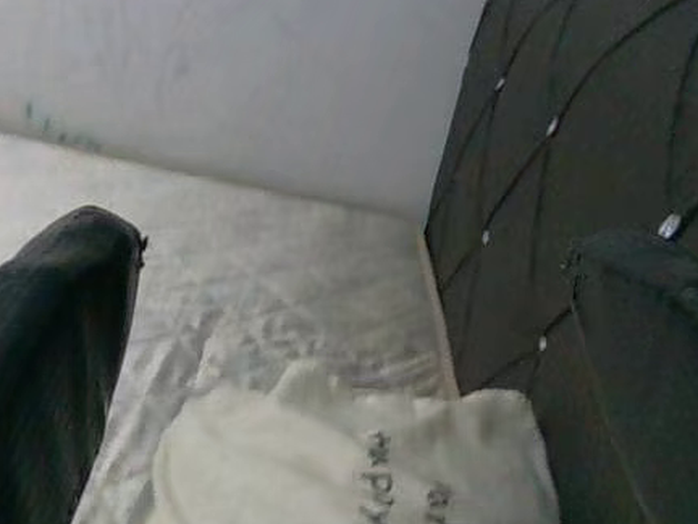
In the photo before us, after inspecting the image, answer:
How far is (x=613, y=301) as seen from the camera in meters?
0.09

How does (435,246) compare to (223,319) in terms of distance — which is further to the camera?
(435,246)

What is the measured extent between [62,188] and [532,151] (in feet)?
2.60

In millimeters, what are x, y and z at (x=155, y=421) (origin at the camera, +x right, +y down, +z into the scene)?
(-201, 164, 683)

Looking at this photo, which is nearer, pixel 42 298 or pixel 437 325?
pixel 42 298

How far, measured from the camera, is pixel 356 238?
1.18 m

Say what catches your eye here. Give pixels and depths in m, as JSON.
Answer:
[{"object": "pillow", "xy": [348, 511], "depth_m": 0.425}]

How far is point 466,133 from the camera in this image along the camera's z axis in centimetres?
106.4

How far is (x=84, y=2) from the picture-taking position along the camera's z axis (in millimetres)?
1175

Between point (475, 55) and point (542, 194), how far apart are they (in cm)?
50.9

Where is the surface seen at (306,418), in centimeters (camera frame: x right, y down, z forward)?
(-3.3, 11.7, 50.5)

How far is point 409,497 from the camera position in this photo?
0.44 meters

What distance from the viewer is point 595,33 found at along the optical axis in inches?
25.19

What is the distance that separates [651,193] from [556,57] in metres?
0.30

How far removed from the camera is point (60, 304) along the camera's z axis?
0.07 meters

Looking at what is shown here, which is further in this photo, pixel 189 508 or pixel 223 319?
pixel 223 319

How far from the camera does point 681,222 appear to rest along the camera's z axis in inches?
17.07

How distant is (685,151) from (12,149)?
1.16 metres
